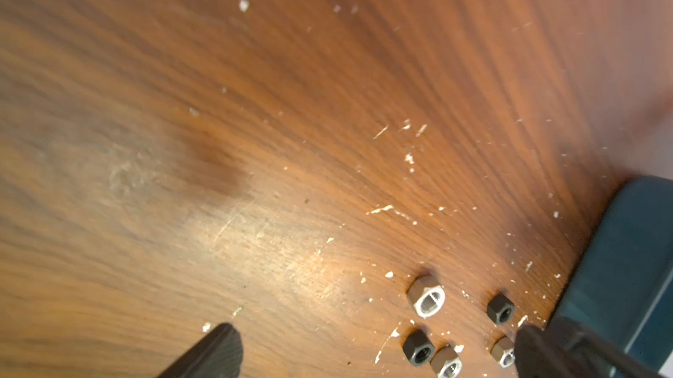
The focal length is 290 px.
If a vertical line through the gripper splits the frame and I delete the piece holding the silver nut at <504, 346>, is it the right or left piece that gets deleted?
Right.
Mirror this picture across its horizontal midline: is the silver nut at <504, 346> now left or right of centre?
Right.
